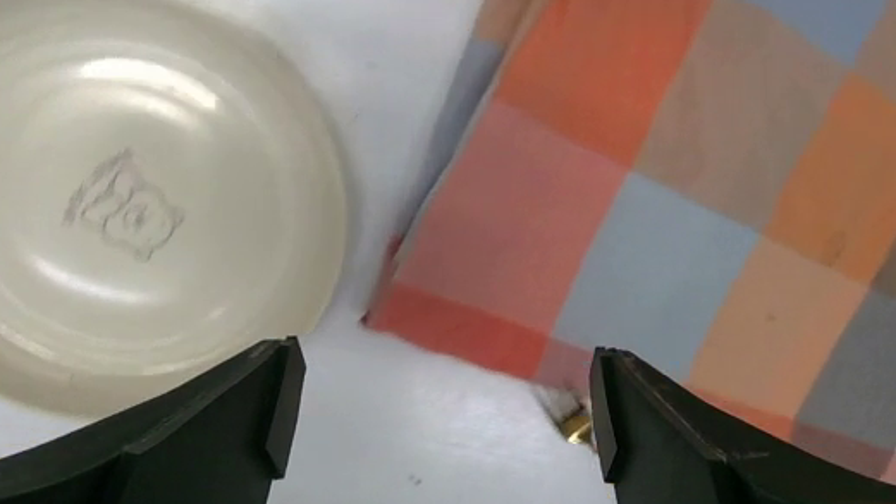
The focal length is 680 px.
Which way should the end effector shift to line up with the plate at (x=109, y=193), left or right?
Left.

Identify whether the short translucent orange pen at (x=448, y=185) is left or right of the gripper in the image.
Not in view.

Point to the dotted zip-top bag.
Not visible.

